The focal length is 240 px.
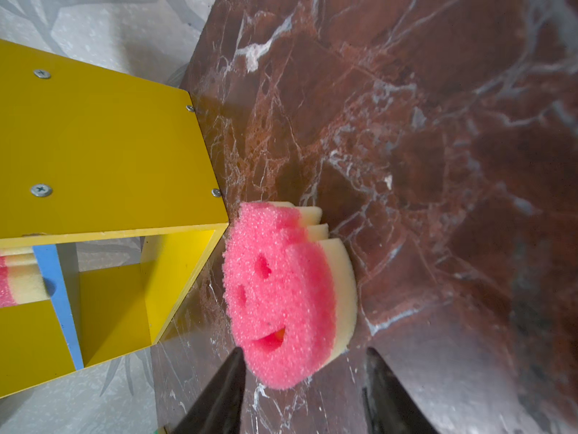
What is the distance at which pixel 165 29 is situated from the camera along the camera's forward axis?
33.3cm

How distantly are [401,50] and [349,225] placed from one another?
0.085 metres

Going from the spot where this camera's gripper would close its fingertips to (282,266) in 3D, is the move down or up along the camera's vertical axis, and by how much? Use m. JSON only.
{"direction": "up", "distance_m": 0.026}

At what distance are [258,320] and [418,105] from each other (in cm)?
14.0

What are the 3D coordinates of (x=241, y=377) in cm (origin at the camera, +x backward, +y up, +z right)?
(-8.8, -5.3, -1.7)

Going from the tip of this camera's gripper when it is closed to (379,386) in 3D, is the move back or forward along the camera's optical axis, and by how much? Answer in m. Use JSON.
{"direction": "back", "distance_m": 0.023}

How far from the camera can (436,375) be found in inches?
4.22

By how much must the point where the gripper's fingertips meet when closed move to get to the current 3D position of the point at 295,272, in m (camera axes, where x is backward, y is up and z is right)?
(-0.028, 0.025, 0.000)

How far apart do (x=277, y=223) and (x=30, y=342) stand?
0.653 meters

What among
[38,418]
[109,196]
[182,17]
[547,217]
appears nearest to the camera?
[547,217]

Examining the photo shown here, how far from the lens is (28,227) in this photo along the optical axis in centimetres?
17.4

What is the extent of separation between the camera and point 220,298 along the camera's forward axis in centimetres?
29.0

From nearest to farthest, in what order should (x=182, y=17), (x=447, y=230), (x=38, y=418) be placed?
(x=447, y=230) < (x=182, y=17) < (x=38, y=418)

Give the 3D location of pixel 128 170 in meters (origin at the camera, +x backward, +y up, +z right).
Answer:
(-0.233, 0.040, -0.147)

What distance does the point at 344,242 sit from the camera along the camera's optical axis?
145mm

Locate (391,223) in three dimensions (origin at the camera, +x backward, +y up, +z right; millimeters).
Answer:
(-121, -3, 52)

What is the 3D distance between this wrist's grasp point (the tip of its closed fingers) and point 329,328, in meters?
0.034

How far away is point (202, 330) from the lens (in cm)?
34.7

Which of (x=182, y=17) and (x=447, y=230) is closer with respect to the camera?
(x=447, y=230)

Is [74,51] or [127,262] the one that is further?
[127,262]

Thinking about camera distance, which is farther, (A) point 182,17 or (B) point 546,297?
(A) point 182,17

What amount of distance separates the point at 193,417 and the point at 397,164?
0.392 ft

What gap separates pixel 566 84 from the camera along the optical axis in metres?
0.073

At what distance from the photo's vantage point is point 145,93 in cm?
29.8

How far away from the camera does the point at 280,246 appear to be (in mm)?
131

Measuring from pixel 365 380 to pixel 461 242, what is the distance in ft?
0.301

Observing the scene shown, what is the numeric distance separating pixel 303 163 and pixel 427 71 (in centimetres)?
8.6
